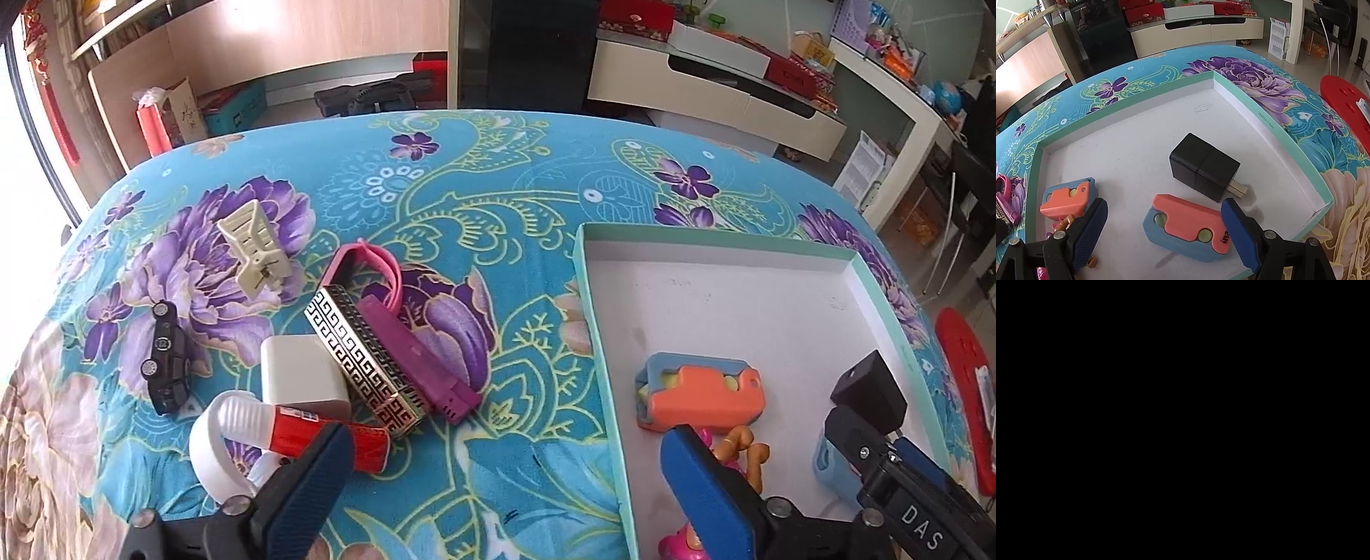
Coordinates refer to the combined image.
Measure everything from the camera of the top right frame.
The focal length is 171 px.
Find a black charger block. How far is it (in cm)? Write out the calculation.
Location: (1202, 169)
Opposite edges: (1173, 150), (1229, 183)
Size in pixels = sqrt((1229 - 1173)**2 + (183 - 150)**2) = 65 px
Real size ~ 4.9 cm
Distance from the camera = focal length * real size / size in pixels = 171 * 4.9 / 65 = 12.9 cm
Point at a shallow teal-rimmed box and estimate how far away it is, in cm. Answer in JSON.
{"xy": [1300, 152], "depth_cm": 12.2}
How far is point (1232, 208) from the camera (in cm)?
9.5
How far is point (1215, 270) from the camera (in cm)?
10.8
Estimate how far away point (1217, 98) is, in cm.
22.4
